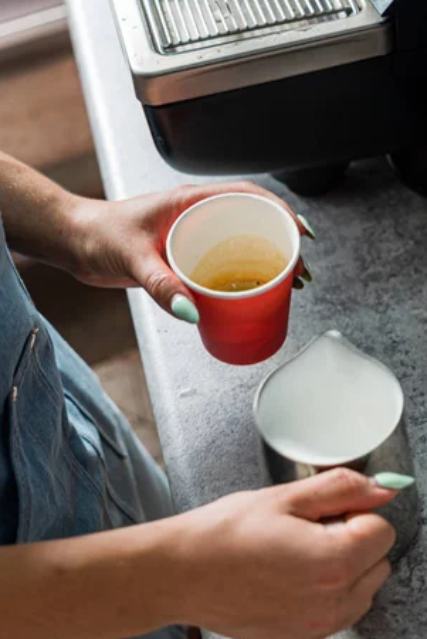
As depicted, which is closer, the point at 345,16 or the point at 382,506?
the point at 382,506

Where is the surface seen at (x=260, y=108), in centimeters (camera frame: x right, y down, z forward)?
(4, -19, 81)

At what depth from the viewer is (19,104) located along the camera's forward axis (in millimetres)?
2344

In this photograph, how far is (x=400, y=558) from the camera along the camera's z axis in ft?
2.18

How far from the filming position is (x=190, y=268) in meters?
0.75

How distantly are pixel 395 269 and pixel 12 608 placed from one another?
47cm

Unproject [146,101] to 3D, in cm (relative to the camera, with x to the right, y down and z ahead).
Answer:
(-6, -19, 80)

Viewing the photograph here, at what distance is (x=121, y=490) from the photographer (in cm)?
98

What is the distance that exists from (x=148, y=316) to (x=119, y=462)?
8.2 inches

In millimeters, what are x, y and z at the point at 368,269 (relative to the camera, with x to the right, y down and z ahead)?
(148, -48, 867)

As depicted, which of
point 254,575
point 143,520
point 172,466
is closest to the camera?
point 254,575

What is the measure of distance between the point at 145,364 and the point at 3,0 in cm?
163

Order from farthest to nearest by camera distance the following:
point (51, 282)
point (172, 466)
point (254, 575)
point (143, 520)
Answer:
point (51, 282)
point (143, 520)
point (172, 466)
point (254, 575)

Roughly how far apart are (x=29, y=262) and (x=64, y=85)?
1.78 feet

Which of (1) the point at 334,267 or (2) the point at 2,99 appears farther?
(2) the point at 2,99

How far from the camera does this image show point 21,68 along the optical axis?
7.57ft

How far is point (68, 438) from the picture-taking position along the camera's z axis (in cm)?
84

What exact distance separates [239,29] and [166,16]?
0.26 feet

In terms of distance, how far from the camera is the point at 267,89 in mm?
794

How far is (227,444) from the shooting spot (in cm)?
76

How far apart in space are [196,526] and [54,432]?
0.72ft

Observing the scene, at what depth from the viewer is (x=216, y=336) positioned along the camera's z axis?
730mm
